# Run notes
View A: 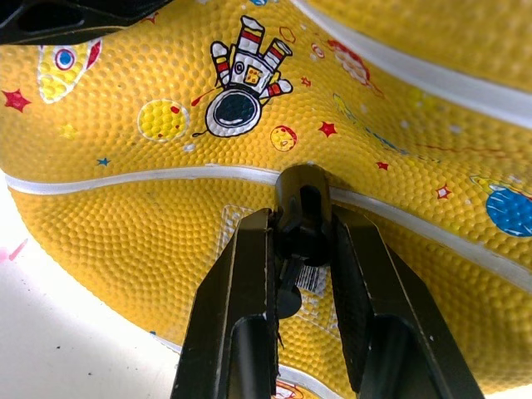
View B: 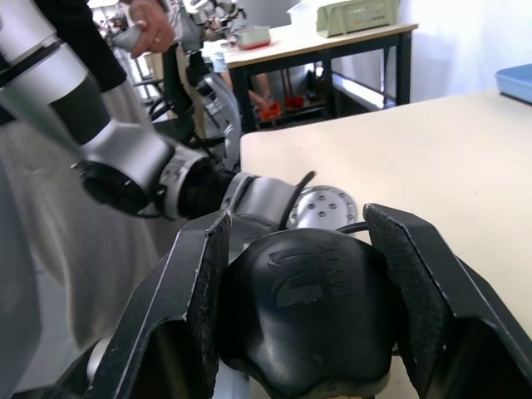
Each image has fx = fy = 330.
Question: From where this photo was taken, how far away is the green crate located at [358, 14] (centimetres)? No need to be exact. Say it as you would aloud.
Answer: One hundred twenty-six centimetres.

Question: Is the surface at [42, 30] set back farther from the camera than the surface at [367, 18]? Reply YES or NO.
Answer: NO.

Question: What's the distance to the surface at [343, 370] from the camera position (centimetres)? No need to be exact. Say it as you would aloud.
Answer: Six centimetres.

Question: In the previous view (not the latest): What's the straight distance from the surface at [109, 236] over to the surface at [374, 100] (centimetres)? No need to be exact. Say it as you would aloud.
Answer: Eight centimetres.

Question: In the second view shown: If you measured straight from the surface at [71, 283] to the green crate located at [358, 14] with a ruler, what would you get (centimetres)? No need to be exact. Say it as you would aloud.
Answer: One hundred thirty centimetres.

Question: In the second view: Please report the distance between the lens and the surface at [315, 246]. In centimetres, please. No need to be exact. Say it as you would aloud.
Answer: Eight centimetres.

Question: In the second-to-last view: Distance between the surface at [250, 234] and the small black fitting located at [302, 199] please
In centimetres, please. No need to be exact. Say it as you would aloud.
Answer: Two centimetres.

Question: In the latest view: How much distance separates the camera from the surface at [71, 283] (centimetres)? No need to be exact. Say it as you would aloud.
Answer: Sixty-three centimetres.

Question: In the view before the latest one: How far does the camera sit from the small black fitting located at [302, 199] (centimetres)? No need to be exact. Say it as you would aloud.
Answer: Nine centimetres.

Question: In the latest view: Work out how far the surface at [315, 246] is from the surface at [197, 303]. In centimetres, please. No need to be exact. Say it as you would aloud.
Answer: Three centimetres.

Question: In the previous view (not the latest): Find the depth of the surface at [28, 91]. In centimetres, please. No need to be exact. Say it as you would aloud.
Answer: Seven centimetres.

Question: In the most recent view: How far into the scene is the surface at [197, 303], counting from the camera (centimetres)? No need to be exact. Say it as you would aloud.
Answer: Six centimetres.

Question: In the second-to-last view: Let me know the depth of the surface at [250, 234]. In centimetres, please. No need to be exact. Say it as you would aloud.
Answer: Eight centimetres.

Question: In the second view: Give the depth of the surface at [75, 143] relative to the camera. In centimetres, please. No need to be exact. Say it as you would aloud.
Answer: Twenty-eight centimetres.

